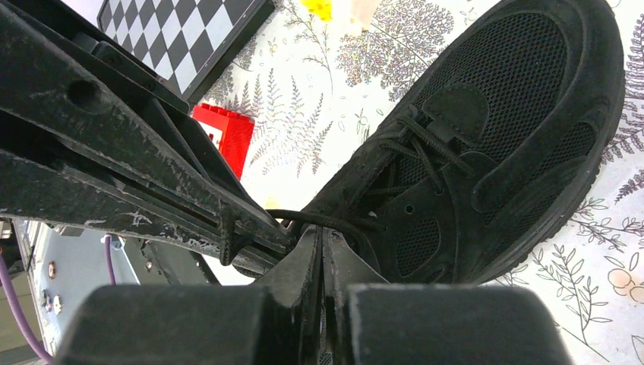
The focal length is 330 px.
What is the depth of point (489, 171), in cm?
14.4
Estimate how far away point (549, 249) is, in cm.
18.5
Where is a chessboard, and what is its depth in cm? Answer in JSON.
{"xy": [186, 36], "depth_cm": 38.1}
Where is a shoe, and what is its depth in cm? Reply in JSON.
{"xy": [465, 180], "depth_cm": 14.5}
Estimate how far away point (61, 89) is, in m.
0.083
